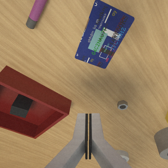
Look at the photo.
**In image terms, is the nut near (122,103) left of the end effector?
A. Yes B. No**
B. No

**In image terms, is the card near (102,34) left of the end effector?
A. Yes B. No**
B. No

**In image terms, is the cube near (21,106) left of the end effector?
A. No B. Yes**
B. Yes

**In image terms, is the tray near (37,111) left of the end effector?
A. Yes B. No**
A. Yes

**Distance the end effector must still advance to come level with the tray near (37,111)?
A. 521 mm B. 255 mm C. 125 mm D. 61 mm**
C. 125 mm

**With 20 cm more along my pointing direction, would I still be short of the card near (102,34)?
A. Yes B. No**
B. No

